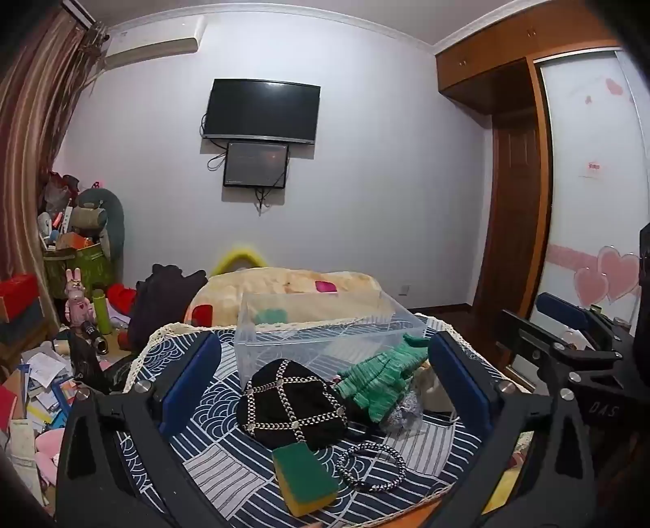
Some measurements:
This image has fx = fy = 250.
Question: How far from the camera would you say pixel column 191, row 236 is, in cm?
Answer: About 147 cm

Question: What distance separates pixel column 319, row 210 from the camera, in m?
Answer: About 1.66 m

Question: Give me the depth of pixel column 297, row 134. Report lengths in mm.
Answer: About 1430 mm

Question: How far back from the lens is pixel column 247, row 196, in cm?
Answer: About 151 cm

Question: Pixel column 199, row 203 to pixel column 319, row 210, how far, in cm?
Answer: About 81 cm

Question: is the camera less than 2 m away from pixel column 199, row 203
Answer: Yep

